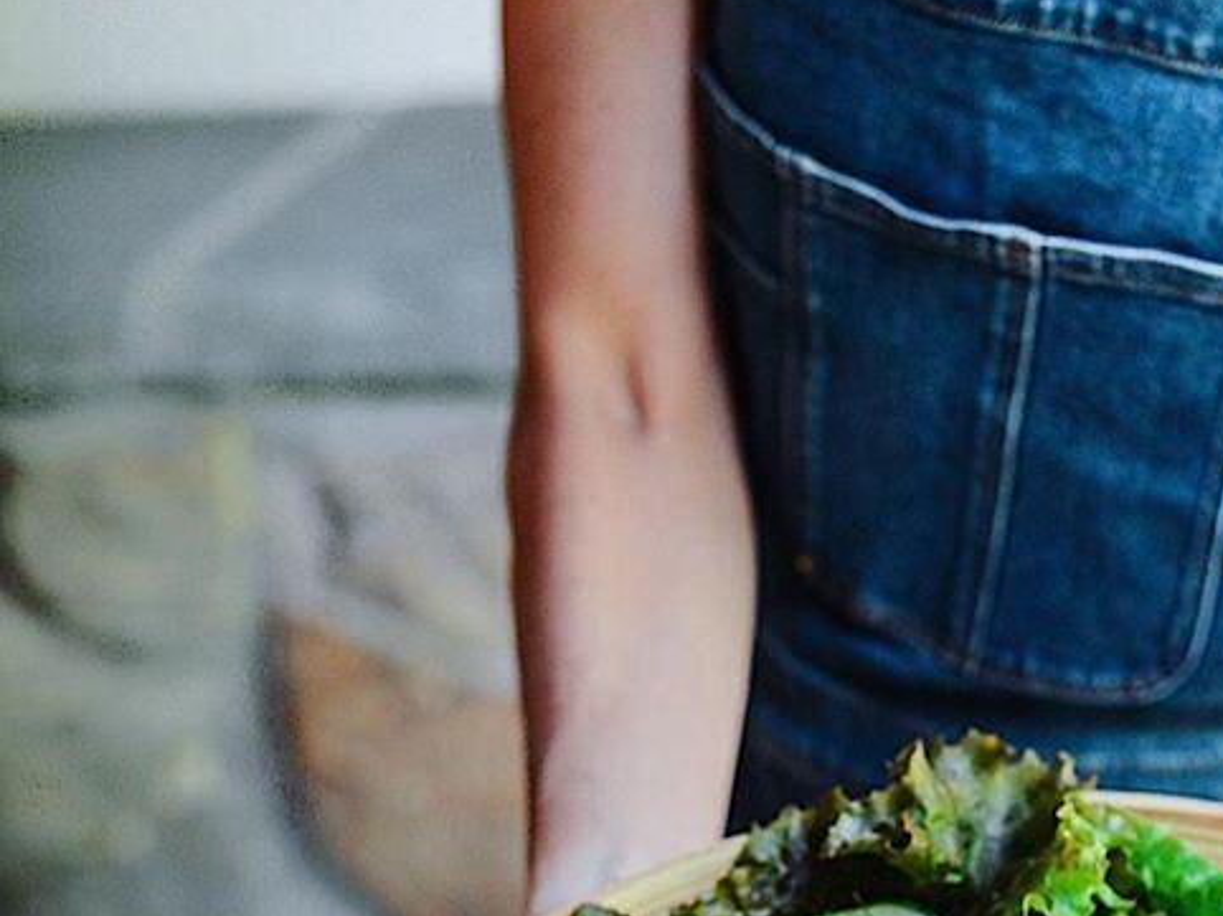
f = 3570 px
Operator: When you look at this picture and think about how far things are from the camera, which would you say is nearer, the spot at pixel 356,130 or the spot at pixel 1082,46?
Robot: spot at pixel 1082,46
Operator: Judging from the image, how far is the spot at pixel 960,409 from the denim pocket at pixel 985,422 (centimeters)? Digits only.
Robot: 0.8
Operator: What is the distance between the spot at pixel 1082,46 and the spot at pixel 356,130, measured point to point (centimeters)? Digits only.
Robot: 32.1
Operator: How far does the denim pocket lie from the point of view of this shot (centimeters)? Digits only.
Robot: 103.3
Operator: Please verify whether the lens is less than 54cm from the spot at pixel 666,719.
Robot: no
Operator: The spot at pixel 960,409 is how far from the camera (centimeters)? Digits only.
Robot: 103.3
